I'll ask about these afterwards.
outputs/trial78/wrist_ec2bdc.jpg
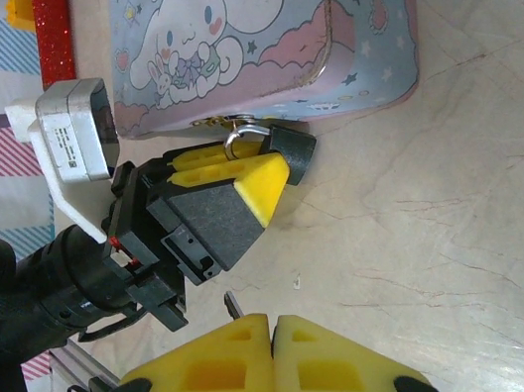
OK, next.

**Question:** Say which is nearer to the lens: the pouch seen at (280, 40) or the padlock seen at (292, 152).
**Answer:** the pouch

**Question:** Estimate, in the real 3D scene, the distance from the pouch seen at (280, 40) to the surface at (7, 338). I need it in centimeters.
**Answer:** 21.4 centimetres

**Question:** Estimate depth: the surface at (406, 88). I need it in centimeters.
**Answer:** 18.0 centimetres

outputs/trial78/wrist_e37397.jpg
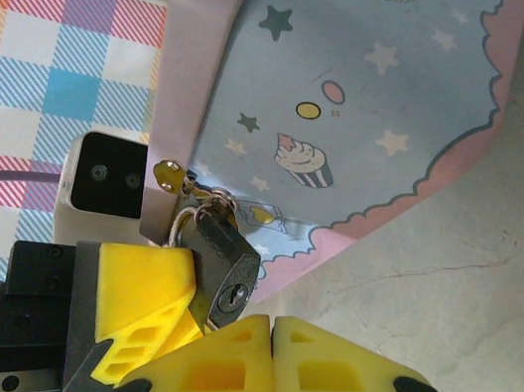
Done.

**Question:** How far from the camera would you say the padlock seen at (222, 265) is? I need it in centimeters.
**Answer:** 12.0 centimetres

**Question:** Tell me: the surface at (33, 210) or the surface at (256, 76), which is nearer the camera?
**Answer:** the surface at (256, 76)

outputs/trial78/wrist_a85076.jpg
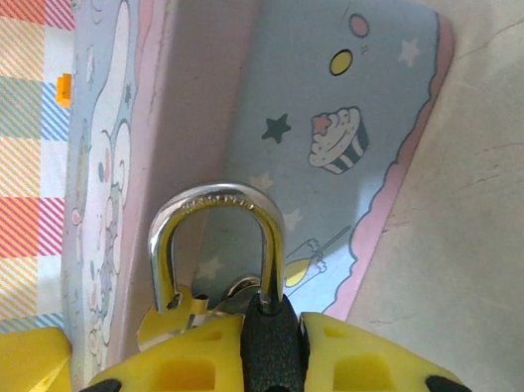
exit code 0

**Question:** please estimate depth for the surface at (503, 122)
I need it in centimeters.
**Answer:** 8.9 centimetres

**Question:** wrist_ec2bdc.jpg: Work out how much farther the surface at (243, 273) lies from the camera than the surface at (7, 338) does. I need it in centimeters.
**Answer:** 7.0 centimetres

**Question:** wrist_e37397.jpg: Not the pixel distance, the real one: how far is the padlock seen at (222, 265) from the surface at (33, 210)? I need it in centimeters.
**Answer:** 68.5 centimetres

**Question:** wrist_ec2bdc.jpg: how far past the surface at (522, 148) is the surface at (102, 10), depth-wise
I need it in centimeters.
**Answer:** 28.8 centimetres

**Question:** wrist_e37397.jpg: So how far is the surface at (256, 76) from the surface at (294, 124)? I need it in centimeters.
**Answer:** 1.6 centimetres

